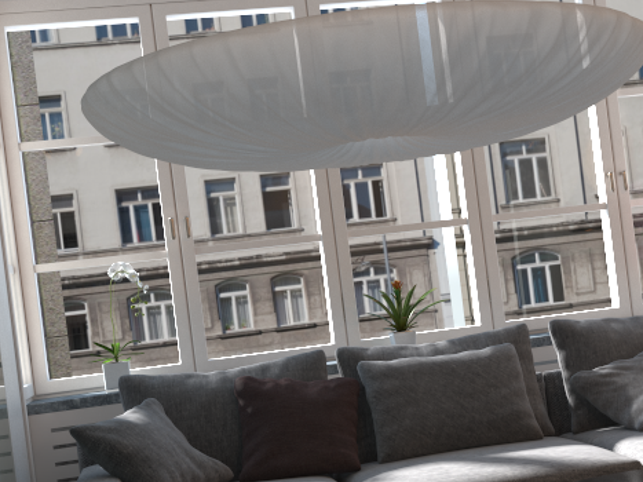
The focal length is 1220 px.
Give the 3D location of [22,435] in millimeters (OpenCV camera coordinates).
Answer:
(-1140, 748, 4725)

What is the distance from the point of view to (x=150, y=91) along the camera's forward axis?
2.72 meters

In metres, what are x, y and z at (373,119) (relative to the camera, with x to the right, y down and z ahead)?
(0.12, -0.27, 2.75)

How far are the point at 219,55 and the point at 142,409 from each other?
229 centimetres

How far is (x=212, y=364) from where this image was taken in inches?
213

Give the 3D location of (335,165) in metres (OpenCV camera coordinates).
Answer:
(0.04, -0.21, 3.45)

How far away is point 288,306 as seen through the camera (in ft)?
197

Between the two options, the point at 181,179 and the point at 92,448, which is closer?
the point at 92,448

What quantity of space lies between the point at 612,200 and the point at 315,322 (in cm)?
5423

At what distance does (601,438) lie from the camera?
461cm

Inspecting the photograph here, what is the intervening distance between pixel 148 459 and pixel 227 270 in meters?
56.8

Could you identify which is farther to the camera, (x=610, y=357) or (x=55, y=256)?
(x=55, y=256)

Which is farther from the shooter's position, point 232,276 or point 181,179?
point 232,276

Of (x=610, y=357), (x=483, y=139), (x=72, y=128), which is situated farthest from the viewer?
(x=72, y=128)

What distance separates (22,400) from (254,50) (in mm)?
2703

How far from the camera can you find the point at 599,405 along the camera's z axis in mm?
4748

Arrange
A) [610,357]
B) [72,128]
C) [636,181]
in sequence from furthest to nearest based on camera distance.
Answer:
[72,128], [636,181], [610,357]

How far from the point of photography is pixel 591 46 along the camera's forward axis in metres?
2.71

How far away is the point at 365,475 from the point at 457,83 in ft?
7.00

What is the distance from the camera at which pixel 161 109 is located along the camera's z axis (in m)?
2.77

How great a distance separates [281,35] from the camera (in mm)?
2511

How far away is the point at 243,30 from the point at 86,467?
105 inches

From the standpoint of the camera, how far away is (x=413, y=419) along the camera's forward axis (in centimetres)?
464
